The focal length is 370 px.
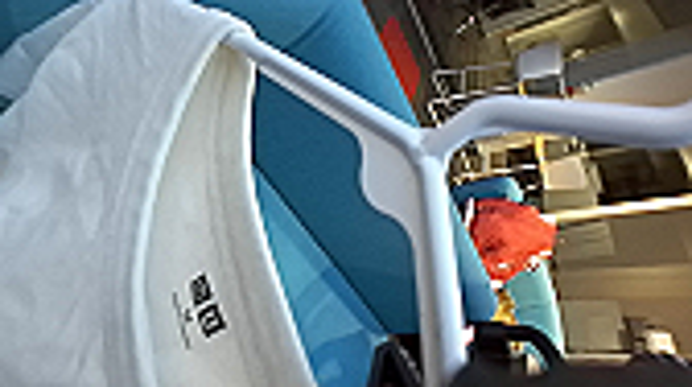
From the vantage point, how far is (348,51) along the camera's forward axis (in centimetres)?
57.8

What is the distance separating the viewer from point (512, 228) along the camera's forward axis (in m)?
1.649

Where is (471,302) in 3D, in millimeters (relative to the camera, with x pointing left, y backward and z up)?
(-348, -985, -264)

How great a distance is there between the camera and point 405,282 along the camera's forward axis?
0.927 meters

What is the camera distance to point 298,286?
0.831 metres

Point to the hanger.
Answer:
[426,195]

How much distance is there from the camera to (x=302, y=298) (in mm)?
836

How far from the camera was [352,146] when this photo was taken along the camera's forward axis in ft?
2.218

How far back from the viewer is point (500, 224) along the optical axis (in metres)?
1.648

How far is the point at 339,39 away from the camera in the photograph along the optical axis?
563 millimetres
